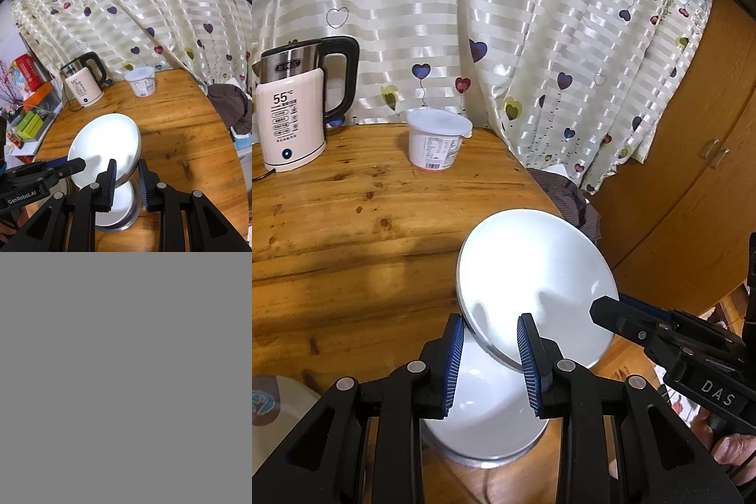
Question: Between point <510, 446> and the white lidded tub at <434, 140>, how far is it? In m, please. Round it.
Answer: Roughly 0.41 meters in a straight line.

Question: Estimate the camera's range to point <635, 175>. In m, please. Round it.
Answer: Somewhere near 0.86 meters.

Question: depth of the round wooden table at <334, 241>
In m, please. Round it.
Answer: 0.25 meters from the camera.

